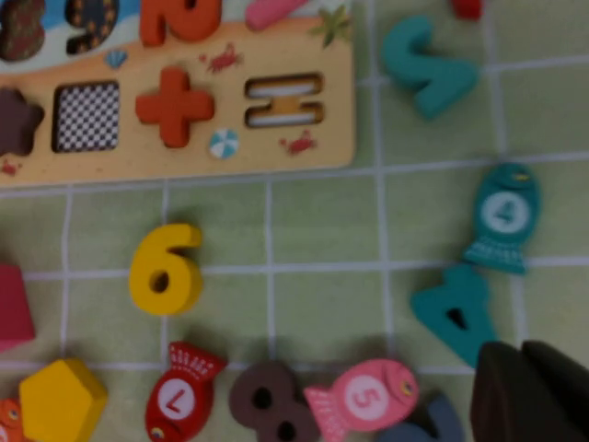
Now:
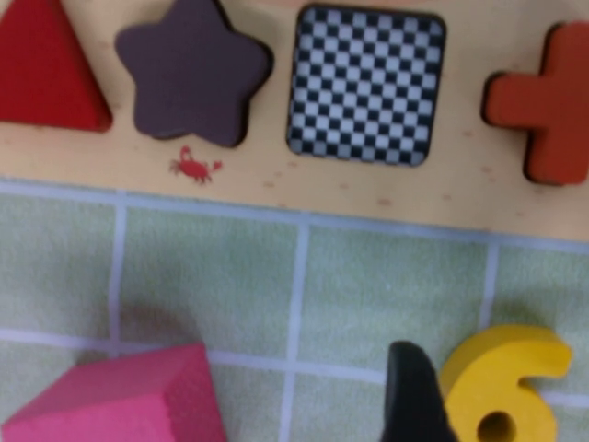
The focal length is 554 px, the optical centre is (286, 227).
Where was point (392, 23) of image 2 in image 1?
[102, 88]
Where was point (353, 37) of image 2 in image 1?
[85, 97]
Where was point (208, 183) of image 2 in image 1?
[16, 175]
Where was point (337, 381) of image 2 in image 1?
[91, 280]
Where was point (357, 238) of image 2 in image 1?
[98, 197]
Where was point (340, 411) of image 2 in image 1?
[94, 298]
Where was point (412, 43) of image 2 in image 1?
[112, 95]
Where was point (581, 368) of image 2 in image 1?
[224, 252]
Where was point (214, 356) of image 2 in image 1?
[26, 276]
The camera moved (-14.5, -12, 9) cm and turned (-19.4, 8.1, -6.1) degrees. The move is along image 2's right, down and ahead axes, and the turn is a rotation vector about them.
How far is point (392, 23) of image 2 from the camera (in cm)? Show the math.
Same point in image 1: (102, 88)
Lens distortion: small
With the camera's turn undone = (102, 88) rotated by (19.4, -8.1, 6.1) degrees = (-1, -188)
Parallax in x = -1 - 392 = -393 px
Pixels from centre = -1 - 286 = -287 px
Depth = (focal length * move right - pixels from centre * move ahead) / parallax = (554 * (-14.5) - (-287) * 9) / (-393) = (-8033 - (-2583)) / (-393) = -5450 / (-393) = 13.9 cm
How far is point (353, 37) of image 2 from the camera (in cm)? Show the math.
Same point in image 1: (85, 97)
Lens distortion: small
With the camera's turn undone = (85, 97) rotated by (19.4, -8.1, 6.1) degrees = (-23, -179)
Parallax in x = -23 - 353 = -376 px
Pixels from centre = -23 - 286 = -309 px
Depth = (focal length * move right - pixels from centre * move ahead) / parallax = (554 * (-14.5) - (-309) * 9) / (-376) = (-8033 - (-2781)) / (-376) = -5252 / (-376) = 14.0 cm
